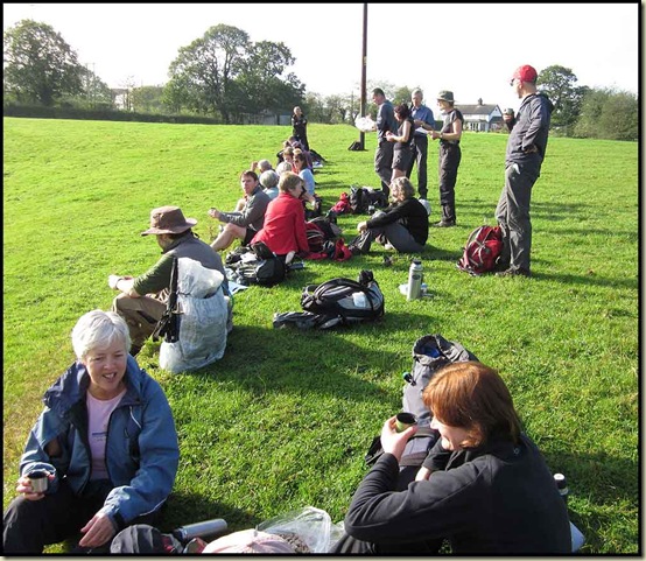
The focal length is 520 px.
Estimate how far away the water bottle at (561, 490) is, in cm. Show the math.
Edge pixels: (555, 473), (567, 503)
Physical size: about 18.3 cm
Size in the image = sqrt((567 - 555)^2 + (503 - 473)^2) = 32 px
Distance from the camera = focal length * physical size / size in the image = 520 * 18.3 / 32 = 297.4 cm
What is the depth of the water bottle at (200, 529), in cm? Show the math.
Edge pixels: (174, 535), (228, 525)
Physical size: about 30.8 cm
Size in the image = sqrt((228 - 174)^2 + (535 - 525)^2) = 55 px
Distance from the camera = focal length * physical size / size in the image = 520 * 30.8 / 55 = 291.2 cm
